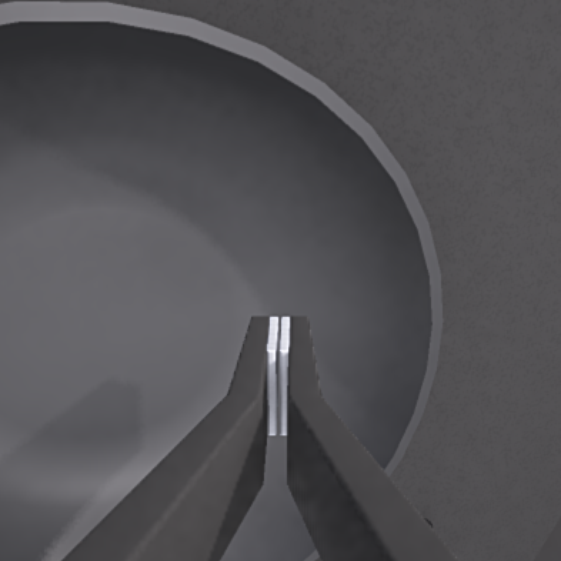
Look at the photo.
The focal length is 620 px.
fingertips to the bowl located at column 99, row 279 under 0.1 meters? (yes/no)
yes

